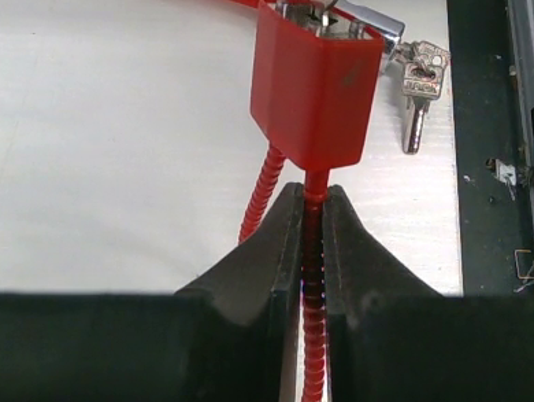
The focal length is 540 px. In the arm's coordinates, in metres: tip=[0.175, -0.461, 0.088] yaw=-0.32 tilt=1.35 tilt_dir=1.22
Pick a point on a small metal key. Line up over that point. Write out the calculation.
Small metal key: pixel (423, 59)
Spot straight below the gripper: (311, 193)
Offset right in the image ≈ 0.055 m
Offset up in the image ≈ 0.083 m
Image right, in the arm's axes = (cos(yaw), sin(yaw)) = (cos(-0.32), sin(-0.32)) = (0.949, -0.315)
Image up, in the arm's axes = (-sin(yaw), cos(yaw)) = (0.315, 0.949)
Move = offset right × image right + offset up × image up = 0.055 × (0.949, -0.315) + 0.083 × (0.315, 0.949) = (0.078, 0.061) m
Target = tip + move = (0.175, -0.461) + (0.078, 0.061) = (0.253, -0.400) m
Length of the move = √(0.078² + 0.061²) = 0.099 m
Already lined up (within 0.02 m)? 0.099 ≥ 0.02, so no
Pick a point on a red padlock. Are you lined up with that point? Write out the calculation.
Red padlock: pixel (316, 62)
Spot straight below the gripper: (311, 193)
Offset right in the image ≈ -0.005 m
Offset up in the image ≈ 0.009 m
Image right, in the arm's axes = (cos(yaw), sin(yaw)) = (cos(-0.32), sin(-0.32)) = (0.949, -0.315)
Image up, in the arm's axes = (-sin(yaw), cos(yaw)) = (0.315, 0.949)
Move = offset right × image right + offset up × image up = -0.005 × (0.949, -0.315) + 0.009 × (0.315, 0.949) = (-0.002, 0.010) m
Target = tip + move = (0.175, -0.461) + (-0.002, 0.010) = (0.173, -0.451) m
Length of the move = √((-0.002)² + 0.010²) = 0.010 m
Lined up (within 0.02 m)? 0.010 < 0.02, so yes
